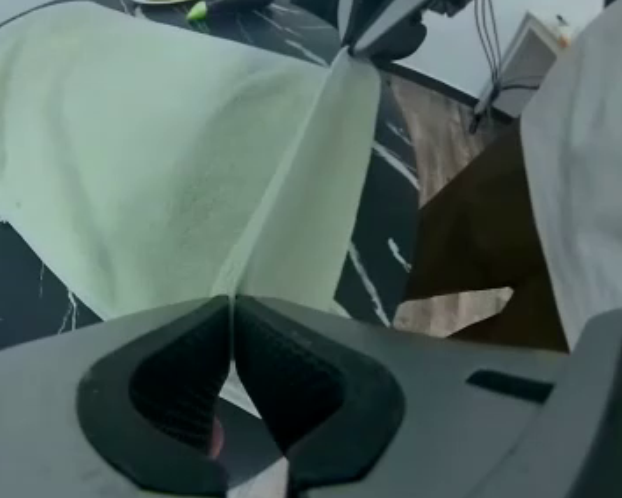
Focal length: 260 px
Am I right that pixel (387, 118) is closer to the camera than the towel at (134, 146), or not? no
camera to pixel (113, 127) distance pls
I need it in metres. 0.165
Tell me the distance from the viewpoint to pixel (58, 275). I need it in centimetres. 12.8
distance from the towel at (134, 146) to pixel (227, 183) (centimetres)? 8.5
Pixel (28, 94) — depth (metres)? 0.139
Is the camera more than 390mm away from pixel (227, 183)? no
